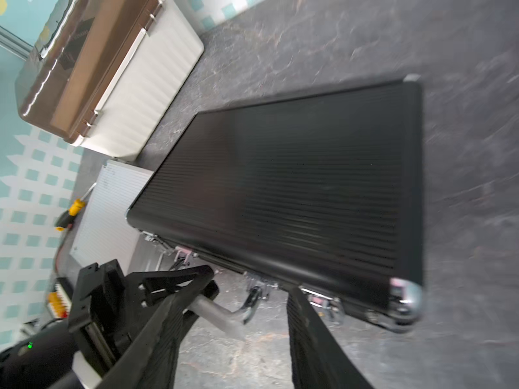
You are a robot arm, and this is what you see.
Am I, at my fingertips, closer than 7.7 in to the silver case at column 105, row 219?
no
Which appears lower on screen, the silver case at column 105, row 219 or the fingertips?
The fingertips are lower in the 2D image.
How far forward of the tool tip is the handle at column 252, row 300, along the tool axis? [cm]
5.6 cm in the pointing direction.
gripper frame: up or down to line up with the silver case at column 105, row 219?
It's down in the gripper's frame.
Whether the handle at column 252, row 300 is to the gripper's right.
yes
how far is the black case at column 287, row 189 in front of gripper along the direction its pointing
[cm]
Something like 11.4 cm.
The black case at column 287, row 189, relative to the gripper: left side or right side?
Right.
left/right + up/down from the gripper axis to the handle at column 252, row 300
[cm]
You'd move 1.6 cm to the right and 6.4 cm down.
